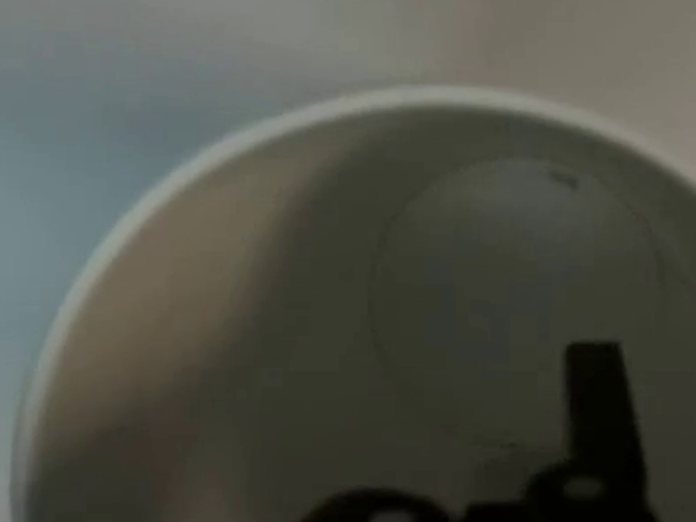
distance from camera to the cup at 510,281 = 242 mm
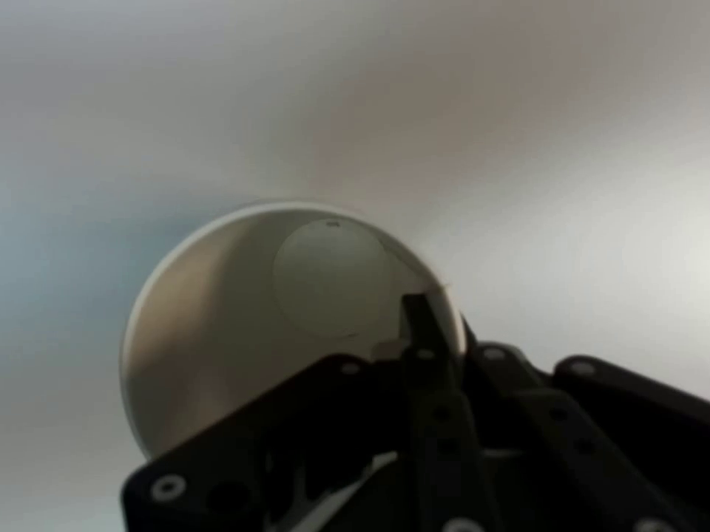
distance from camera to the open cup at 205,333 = 196 mm
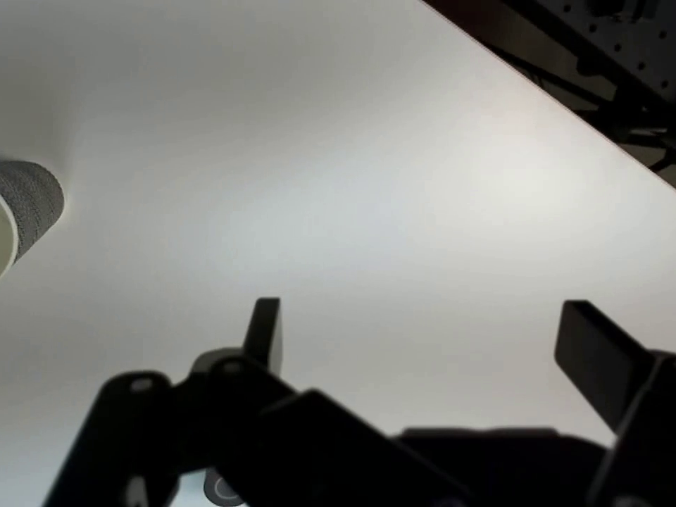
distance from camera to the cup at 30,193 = 378 mm
